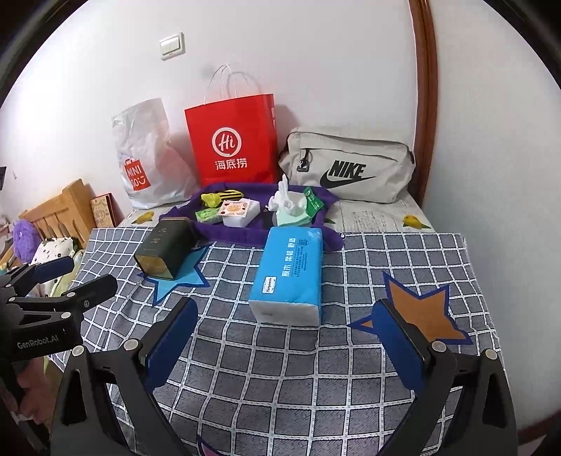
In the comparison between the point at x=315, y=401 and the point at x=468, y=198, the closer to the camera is the point at x=315, y=401.
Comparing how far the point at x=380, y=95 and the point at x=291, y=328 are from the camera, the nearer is the point at x=291, y=328.
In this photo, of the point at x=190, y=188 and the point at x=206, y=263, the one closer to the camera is the point at x=206, y=263.
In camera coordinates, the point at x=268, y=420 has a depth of 17.2 cm.
